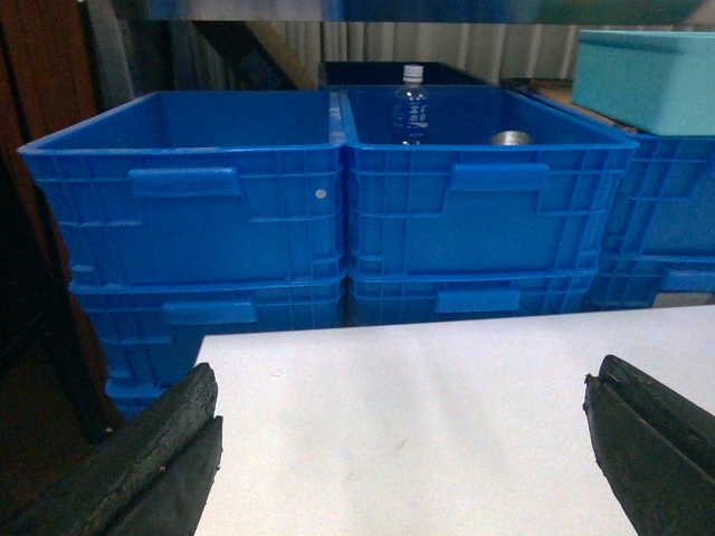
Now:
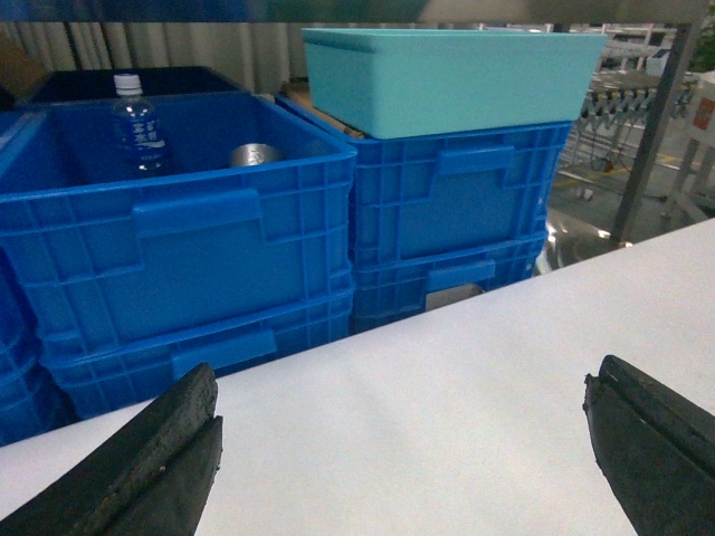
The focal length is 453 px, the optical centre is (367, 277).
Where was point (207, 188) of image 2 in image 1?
[510, 158]
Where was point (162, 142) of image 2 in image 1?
[426, 123]
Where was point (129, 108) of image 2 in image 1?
[408, 93]
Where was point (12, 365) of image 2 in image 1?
[336, 271]
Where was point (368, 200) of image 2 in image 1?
[626, 191]
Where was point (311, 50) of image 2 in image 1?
[586, 50]
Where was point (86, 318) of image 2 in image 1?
[390, 248]
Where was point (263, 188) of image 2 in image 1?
[552, 164]
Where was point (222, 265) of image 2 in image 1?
[498, 225]
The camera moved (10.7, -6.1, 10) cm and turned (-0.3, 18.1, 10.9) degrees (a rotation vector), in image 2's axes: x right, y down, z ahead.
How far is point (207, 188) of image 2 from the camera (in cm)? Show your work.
In image 1: (510, 158)
Lens distortion: small
Without the rotation = (510, 158) rotated by (0.3, -18.1, -10.9) degrees = (339, 150)
Disparity in x = 339 - 207 = 132 px
Pixels from centre = 339 - 367 = -28 px
Depth = (focal length * move right - pixels from centre * move ahead) / disparity = (453 * 10.7 - (-28) * 10) / 132 = (4847.1 - (-280)) / 132 = 5127.1 / 132 = 38.8 cm
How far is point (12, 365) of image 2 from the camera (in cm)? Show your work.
In image 1: (336, 271)
Lens distortion: small
Without the rotation = (336, 271) rotated by (0.3, -18.1, -10.9) degrees = (184, 289)
Disparity in x = 184 - 12 = 172 px
Pixels from centre = 184 - 367 = -183 px
Depth = (focal length * move right - pixels from centre * move ahead) / disparity = (453 * 10.7 - (-183) * 10) / 172 = (4847.1 - (-1830)) / 172 = 6677.1 / 172 = 38.8 cm
